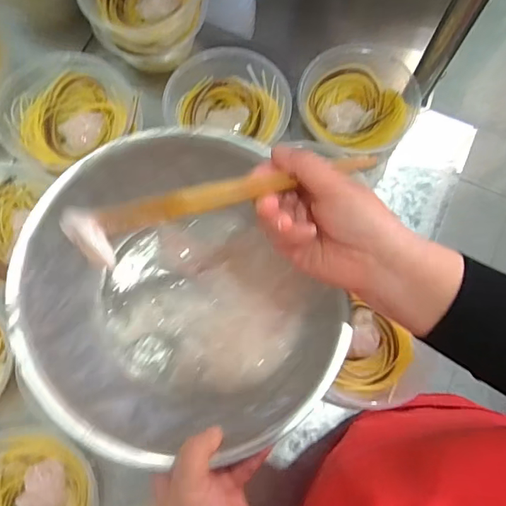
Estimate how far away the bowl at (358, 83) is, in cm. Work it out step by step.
Edge pixels: (296, 99), (421, 99)
Physical size ~ 17.2 cm
Apparent size = 421 - 296 = 125 px
Focal length ~ 470 px
Distance = focal length * physical size / apparent size = 470 * 17.2 / 125 = 64.7 cm
